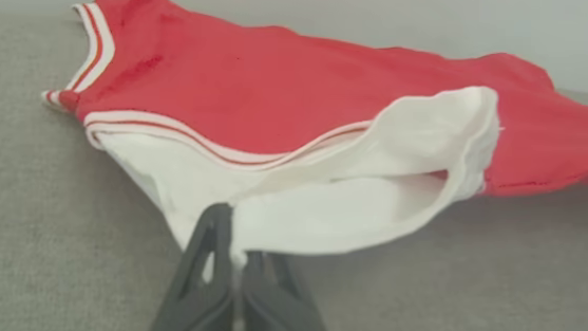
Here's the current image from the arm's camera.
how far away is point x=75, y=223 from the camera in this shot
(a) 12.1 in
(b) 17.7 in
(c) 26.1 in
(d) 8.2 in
(d) 8.2 in
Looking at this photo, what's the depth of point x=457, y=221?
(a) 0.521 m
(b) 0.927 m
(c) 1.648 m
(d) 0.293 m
(d) 0.293 m
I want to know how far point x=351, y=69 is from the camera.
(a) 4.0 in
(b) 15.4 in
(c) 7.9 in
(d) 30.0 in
(b) 15.4 in
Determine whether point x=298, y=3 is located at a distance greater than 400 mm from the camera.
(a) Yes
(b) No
(a) Yes
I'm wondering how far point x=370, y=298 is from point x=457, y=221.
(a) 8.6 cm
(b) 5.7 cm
(a) 8.6 cm
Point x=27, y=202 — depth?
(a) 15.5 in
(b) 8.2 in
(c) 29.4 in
(b) 8.2 in
